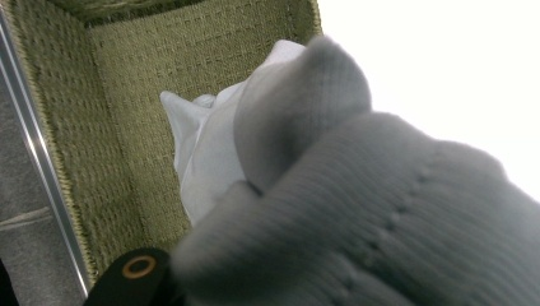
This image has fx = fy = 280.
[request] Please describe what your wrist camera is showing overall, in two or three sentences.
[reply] A grey ribbed piece of fabric with a visible seam fills much of the foreground, with a paler, smoother piece of cloth just behind it. Behind them is a greenish woven basket, and the right side of the view is washed out in bright white. A dark part with an orange-brown ring shows at the bottom edge, and a grey surface is visible at the far left.
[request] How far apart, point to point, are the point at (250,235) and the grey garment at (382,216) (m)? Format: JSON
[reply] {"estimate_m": 0.030}
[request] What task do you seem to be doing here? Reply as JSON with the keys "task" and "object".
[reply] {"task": "handling fabric items at a woven basket, perhaps putting them in or taking them out", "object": "grey and whitish cloth"}
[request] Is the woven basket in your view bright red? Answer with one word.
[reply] No
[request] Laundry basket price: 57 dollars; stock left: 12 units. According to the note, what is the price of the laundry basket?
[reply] The laundry basket's price is 57 dollars.
